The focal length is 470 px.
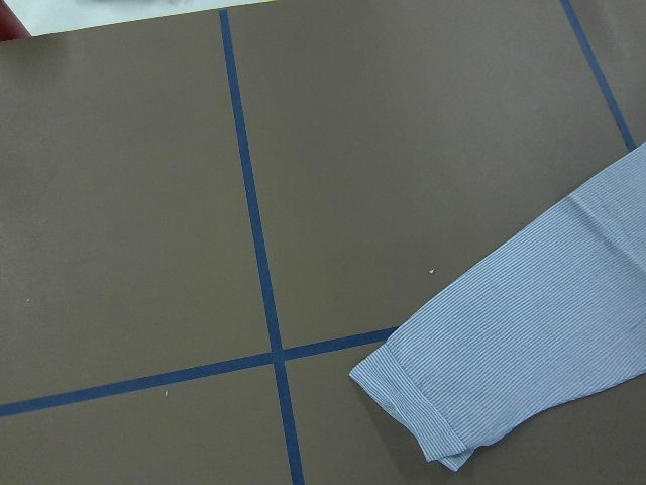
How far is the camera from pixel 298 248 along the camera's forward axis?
0.45 m

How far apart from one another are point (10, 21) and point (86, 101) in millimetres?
156

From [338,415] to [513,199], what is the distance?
0.27 m

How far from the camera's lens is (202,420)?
1.321ft

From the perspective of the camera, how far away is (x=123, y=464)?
39.1 cm

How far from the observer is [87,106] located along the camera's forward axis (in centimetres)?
49.7

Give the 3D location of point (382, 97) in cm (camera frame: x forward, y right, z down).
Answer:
(50.6, 6.3, -15.9)

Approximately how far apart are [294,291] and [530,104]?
0.32 meters

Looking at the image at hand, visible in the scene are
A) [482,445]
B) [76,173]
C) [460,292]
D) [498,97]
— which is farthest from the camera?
[498,97]

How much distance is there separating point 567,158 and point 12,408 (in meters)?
0.58

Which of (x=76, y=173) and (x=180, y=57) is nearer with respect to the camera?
(x=76, y=173)

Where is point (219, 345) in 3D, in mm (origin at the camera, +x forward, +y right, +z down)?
(423, -94, 90)

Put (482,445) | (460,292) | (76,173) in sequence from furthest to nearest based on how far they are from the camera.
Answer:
(76,173) → (460,292) → (482,445)

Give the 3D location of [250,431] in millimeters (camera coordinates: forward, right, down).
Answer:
(400, -62, 159)

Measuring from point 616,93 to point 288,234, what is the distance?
15.45 inches

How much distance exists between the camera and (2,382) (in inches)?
16.14

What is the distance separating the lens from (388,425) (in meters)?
0.40

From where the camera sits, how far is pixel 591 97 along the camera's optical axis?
1.674 feet

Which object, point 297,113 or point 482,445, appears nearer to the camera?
point 482,445

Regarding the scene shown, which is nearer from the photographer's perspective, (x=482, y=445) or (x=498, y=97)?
(x=482, y=445)

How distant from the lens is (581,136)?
0.49 metres

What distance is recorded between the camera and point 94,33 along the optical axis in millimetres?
527

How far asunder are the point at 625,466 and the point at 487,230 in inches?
9.16
